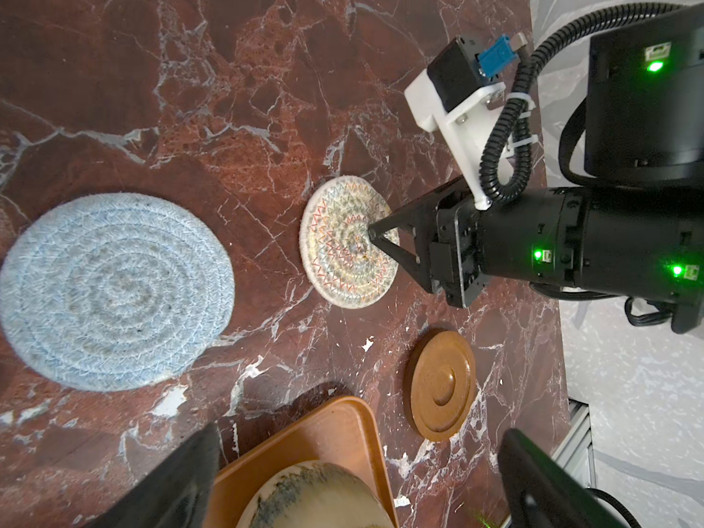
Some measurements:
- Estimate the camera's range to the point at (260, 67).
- 9.2 inches.
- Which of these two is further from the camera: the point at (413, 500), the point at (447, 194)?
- The point at (413, 500).
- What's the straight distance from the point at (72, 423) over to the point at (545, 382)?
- 22.7 inches.
